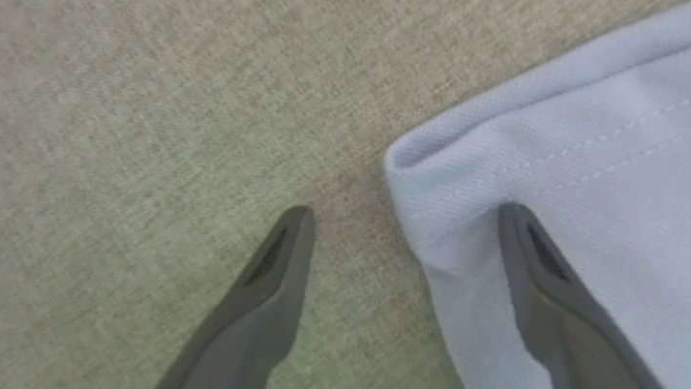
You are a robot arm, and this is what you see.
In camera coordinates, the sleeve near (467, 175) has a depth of 0.093 meters.
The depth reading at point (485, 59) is 0.090 meters.
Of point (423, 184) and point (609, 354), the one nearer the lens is point (609, 354).
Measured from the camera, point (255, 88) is 0.099 meters away.
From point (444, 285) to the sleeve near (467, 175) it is 0.024 meters.
